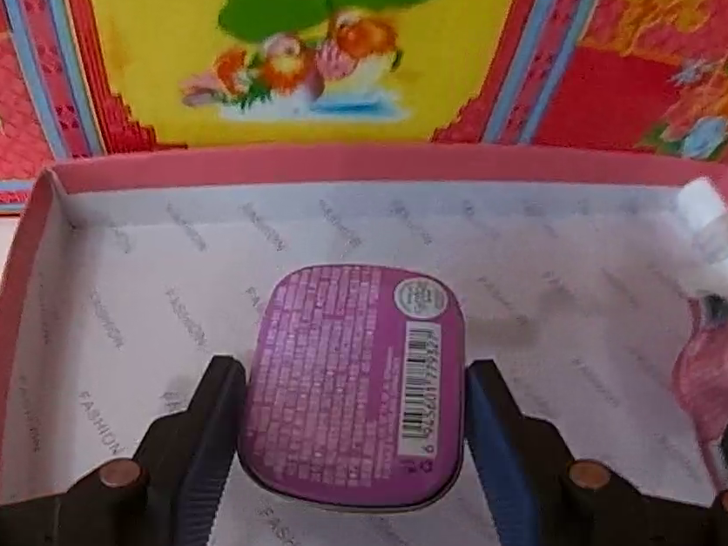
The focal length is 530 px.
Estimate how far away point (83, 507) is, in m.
0.065
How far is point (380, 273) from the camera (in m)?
0.132
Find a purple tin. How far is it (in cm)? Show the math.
Pixel: (353, 402)
Endpoints: (251, 376), (463, 397)
Span in the image = √((463 − 251)² + (397 − 376)²) = 213 px
Physical span ≈ 4.7 cm
Distance = focal length × physical span / span in the image = 530 × 4.7 / 213 = 11.7 cm
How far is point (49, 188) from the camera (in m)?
0.177
